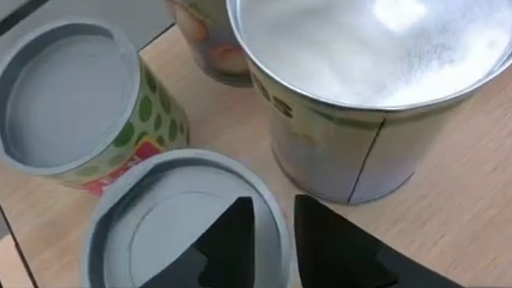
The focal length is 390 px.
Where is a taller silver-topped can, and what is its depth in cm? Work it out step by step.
Position in the image: (386, 23)
Endpoints: (248, 65), (509, 65)
Size in pixels = 509 - 248 = 261 px
Physical size: about 5.3 cm
Distance = focal length * physical size / size in pixels = 390 * 5.3 / 261 = 7.9 cm
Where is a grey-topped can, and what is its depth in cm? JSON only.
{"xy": [149, 202], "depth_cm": 12.7}
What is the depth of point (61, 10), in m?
1.571
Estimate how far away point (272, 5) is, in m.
0.092
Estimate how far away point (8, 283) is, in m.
0.185
